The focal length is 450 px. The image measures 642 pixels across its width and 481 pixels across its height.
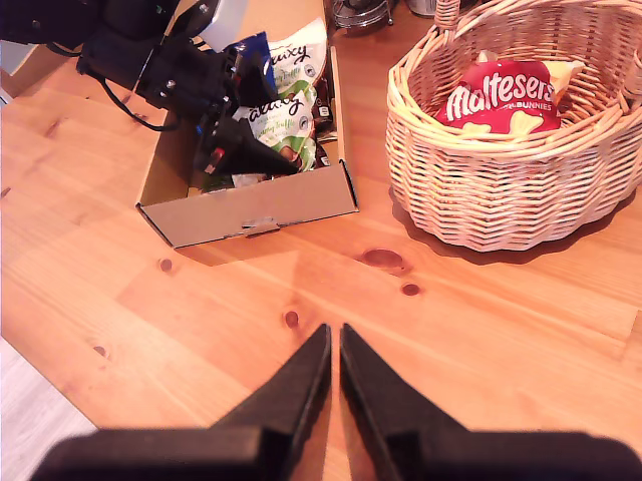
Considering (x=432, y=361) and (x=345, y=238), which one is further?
(x=345, y=238)

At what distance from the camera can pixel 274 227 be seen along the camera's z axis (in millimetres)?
447

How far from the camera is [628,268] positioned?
0.337 meters

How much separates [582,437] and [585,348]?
295 millimetres

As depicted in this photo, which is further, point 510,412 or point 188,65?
point 188,65

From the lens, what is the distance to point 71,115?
2.343 feet

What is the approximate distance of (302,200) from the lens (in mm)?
421

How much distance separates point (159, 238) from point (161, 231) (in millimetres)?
38

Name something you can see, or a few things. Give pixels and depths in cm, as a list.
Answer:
- basket (503,190): 29.7 cm
- box (251,211): 43.0 cm

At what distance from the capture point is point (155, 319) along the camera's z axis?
416mm

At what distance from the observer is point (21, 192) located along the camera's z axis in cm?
60.8

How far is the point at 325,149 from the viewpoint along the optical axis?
0.507 meters

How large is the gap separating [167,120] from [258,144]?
14.5 cm

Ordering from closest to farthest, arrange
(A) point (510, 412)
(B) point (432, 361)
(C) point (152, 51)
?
(A) point (510, 412), (B) point (432, 361), (C) point (152, 51)

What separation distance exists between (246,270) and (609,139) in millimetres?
302

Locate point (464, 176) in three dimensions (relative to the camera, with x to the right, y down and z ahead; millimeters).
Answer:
(91, -44, 300)

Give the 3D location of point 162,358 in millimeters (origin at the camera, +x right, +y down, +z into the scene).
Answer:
(-141, 98, 388)

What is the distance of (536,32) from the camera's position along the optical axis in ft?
1.292
